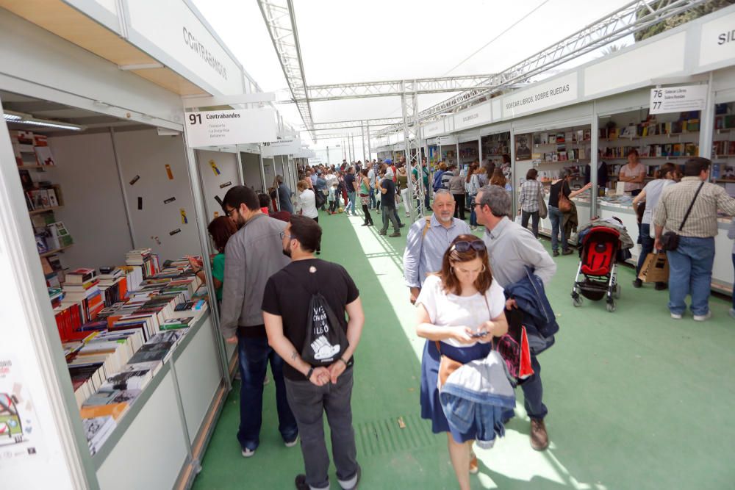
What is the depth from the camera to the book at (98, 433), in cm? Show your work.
Opposite edges: (94, 417), (94, 454)
Physical size across the view: about 15.8 cm
Apparent size = 454 - 417 = 37 px
Focal length: about 410 px
Depth = focal length * physical size / apparent size = 410 * 15.8 / 37 = 175.1 cm
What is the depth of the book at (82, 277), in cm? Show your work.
Opposite edges: (64, 282), (95, 272)
Physical size across the view: about 24.2 cm
Apparent size = sqrt((95 - 64)^2 + (282 - 272)^2) = 33 px
Depth = focal length * physical size / apparent size = 410 * 24.2 / 33 = 300.7 cm
